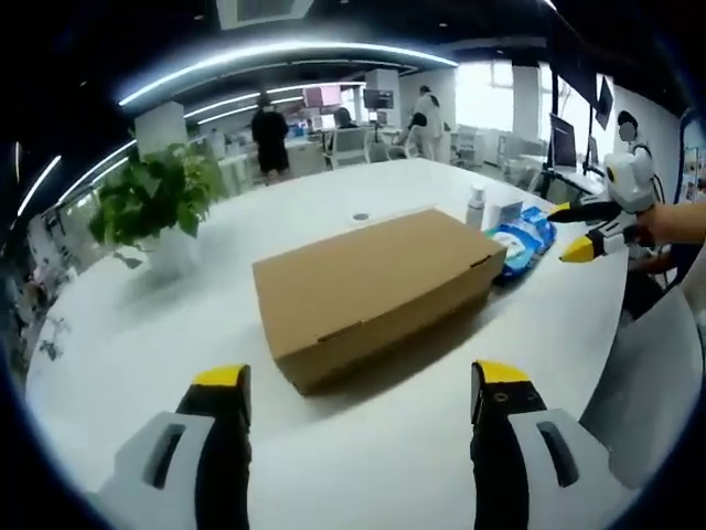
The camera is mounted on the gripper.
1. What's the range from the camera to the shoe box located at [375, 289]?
0.22 meters
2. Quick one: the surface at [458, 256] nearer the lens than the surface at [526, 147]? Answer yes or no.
Yes
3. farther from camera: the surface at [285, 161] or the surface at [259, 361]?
The surface at [285, 161]
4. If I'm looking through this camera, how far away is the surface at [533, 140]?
3.19 meters
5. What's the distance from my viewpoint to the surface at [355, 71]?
4.54 meters
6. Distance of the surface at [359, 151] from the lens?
2.62 meters
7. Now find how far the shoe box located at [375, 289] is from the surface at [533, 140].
5.10 meters
